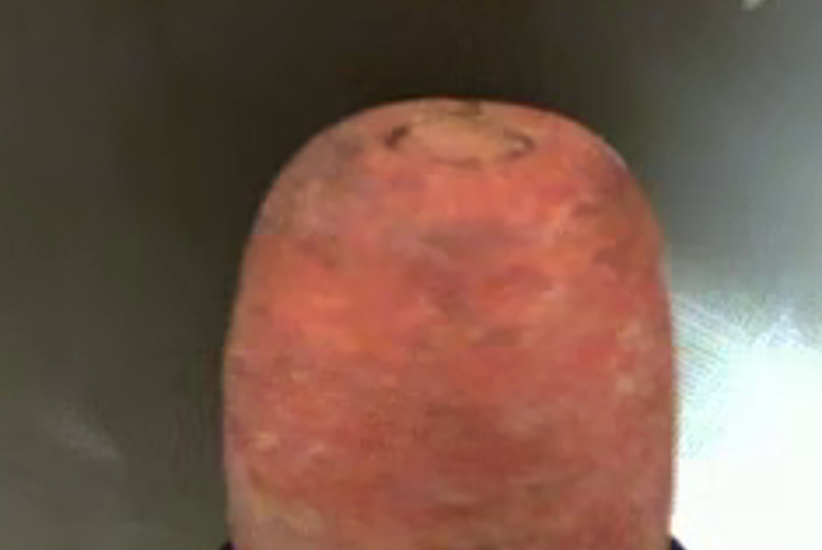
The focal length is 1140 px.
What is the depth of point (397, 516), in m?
0.07
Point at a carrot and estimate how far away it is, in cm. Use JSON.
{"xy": [452, 334], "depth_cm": 6.5}
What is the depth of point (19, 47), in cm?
7.7
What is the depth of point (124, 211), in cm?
8.1
